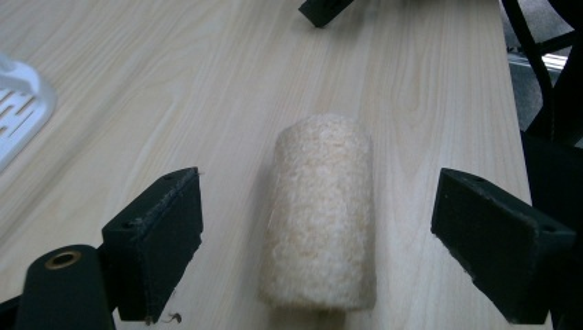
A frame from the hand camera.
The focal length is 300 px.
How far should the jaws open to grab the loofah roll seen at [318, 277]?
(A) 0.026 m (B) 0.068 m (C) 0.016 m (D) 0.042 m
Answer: (D)
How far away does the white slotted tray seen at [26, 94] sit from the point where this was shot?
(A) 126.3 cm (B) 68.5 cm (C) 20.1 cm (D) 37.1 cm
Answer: (C)
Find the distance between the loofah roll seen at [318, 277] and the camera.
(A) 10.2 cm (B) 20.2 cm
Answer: (A)
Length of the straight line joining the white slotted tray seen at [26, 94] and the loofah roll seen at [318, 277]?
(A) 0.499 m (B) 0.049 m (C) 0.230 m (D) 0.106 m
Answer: (C)
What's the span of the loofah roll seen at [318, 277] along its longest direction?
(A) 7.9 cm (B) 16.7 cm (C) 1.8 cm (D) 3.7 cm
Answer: (A)
